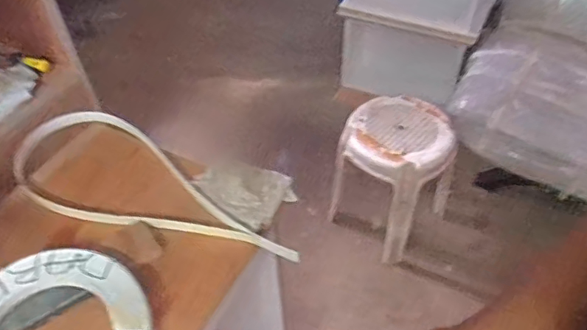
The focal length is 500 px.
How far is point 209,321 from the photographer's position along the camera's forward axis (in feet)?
2.27

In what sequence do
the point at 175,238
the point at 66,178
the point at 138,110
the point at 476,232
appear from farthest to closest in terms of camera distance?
1. the point at 138,110
2. the point at 476,232
3. the point at 66,178
4. the point at 175,238

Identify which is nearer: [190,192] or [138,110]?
[190,192]

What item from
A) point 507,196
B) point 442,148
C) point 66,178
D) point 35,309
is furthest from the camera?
point 507,196

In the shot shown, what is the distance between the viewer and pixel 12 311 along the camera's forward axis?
63.7 centimetres

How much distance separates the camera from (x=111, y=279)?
2.162 feet

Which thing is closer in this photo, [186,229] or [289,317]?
[186,229]

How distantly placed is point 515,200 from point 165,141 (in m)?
1.57

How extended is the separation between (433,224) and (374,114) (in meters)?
0.50

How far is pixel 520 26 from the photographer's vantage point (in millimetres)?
2024

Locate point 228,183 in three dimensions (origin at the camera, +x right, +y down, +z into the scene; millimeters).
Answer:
(-101, 29, 788)

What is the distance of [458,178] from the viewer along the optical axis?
6.695 ft

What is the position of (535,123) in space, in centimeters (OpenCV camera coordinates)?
(79.6, -13.7, 166.1)

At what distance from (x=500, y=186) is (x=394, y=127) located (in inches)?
29.98

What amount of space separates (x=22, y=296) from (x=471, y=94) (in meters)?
1.49

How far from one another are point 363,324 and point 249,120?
3.190 feet

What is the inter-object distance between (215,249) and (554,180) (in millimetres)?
1388

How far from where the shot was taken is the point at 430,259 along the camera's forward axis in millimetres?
1740

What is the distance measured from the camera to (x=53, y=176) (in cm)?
83.8

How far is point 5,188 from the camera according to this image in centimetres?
93.5

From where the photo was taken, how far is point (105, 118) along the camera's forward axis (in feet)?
3.04

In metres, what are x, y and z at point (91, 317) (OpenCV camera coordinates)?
(-0.263, 0.199, 0.657)

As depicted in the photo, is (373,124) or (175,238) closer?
(175,238)
